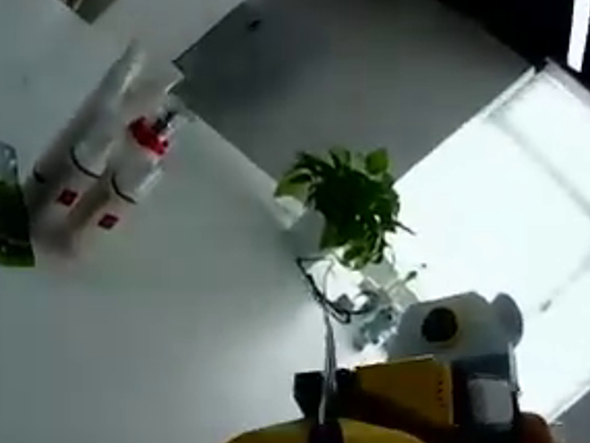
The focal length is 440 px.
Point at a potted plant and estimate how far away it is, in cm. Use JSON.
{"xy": [344, 187], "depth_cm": 121.2}
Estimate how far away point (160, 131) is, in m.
0.36
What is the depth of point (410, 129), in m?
2.78
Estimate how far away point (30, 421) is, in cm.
19.8
